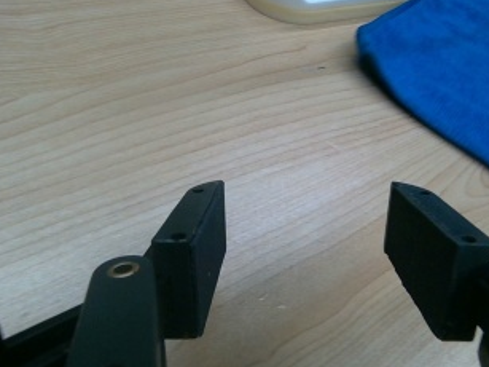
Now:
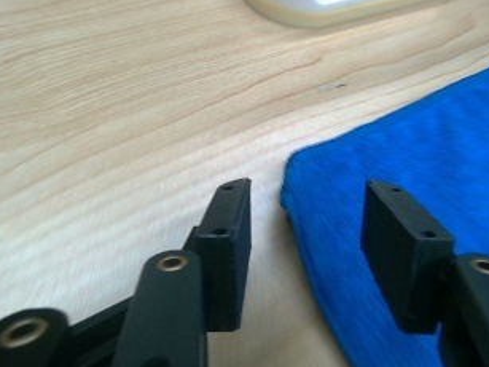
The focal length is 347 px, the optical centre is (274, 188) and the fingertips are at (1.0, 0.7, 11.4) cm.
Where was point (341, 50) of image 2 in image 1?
[323, 42]
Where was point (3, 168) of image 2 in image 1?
[46, 103]
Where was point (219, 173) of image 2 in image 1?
[218, 121]
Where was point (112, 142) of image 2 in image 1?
[133, 92]
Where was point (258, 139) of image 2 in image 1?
[250, 100]
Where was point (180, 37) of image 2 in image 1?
[190, 22]
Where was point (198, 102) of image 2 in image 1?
[202, 70]
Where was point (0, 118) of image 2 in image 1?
[43, 68]
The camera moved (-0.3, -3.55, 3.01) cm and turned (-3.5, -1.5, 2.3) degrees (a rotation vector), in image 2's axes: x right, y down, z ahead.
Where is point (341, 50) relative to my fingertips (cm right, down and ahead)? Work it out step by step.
Match in image 1: (323, 42)
Lens distortion: small
Corrected for the turn = (323, 42) rotated by (3.5, 1.5, -2.3) degrees = (327, 14)
Shift in y = 14 - 50 = -36 px
Pixels from centre = 14 - 188 = -174 px
Depth = (focal length * move down - pixels from centre * move ahead) / shift = (347 * (-3.55) - (-174) * 3.01) / (-36) = (-1231.85 - (-523.74)) / (-36) = -708.11 / (-36) = 19.7 cm
Right of the camera = (x - centre x) * depth / focal length = (341 - 274) * 19.7 / 347 = 3.8 cm
Down from the camera = (y - centre y) * depth / focal length = (50 - 188) * 19.7 / 347 = -7.8 cm
From the fingertips = (right, down, depth) - fingertips = (3.8, -7.8, 19.7) - (1.0, 0.7, 11.4) = (2.8, -8.5, 8.3) cm
Would closing now pinch that exact spot? no
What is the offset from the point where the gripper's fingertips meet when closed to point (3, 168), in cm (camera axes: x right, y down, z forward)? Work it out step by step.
Match in image 1: (46, 103)
Lens distortion: small
Corrected for the turn = (46, 103) rotated by (3.5, 1.5, -2.3) degrees = (52, 91)
Shift in y = 91 - 168 = -77 px
Pixels from centre = 91 - 188 = -97 px
Depth = (focal length * move down - pixels from centre * move ahead) / shift = (347 * (-3.55) - (-97) * 3.01) / (-77) = (-1231.85 - (-291.97)) / (-77) = -939.88 / (-77) = 12.2 cm
Right of the camera = (x - centre x) * depth / focal length = (3 - 274) * 12.2 / 347 = -9.5 cm
Down from the camera = (y - centre y) * depth / focal length = (168 - 188) * 12.2 / 347 = -0.7 cm
From the fingertips = (right, down, depth) - fingertips = (-9.5, -0.7, 12.2) - (1.0, 0.7, 11.4) = (-10.5, -1.4, 0.8) cm
Would closing now pinch that exact spot? no
